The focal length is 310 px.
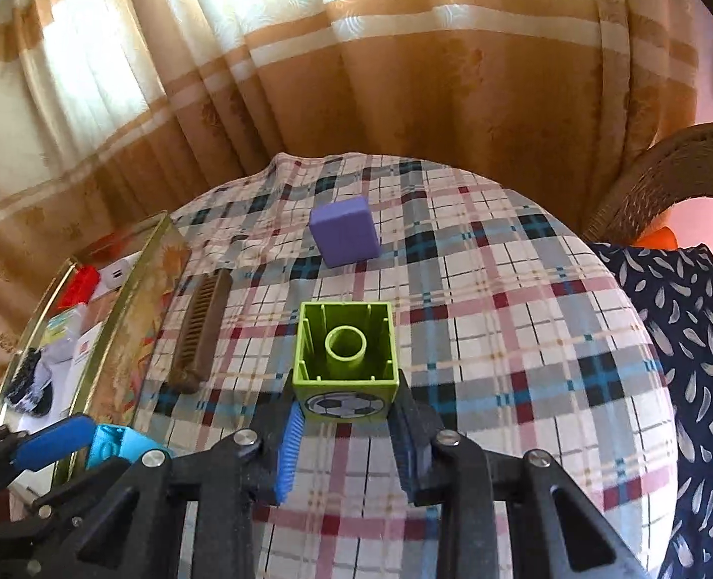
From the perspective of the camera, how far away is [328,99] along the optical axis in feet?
1.451

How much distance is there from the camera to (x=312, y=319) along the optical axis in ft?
0.353

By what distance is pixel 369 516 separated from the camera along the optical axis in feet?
0.331

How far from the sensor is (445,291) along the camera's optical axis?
0.169m

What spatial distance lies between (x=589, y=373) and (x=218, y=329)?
219 millimetres

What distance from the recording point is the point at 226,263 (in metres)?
0.250

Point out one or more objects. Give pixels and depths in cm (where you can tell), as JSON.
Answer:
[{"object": "green brick", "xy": [346, 360], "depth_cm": 9.1}, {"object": "purple block", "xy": [345, 231], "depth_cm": 19.1}, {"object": "patterned cushion", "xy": [694, 355]}, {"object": "wicker chair", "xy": [668, 178]}, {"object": "brown comb", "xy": [201, 334], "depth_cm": 17.9}]

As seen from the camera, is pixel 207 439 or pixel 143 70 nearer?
pixel 207 439

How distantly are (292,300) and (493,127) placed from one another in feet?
1.119

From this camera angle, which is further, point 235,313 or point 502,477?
point 235,313

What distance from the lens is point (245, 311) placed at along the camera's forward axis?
204 mm

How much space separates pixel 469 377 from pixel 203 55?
2.146 feet

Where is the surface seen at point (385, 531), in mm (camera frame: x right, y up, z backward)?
(12, -95, -94)

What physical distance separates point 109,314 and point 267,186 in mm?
214

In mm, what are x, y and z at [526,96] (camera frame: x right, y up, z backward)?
(230, 259, -310)

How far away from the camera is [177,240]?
0.859ft

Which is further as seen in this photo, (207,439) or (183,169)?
(183,169)

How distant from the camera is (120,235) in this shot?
0.900 ft
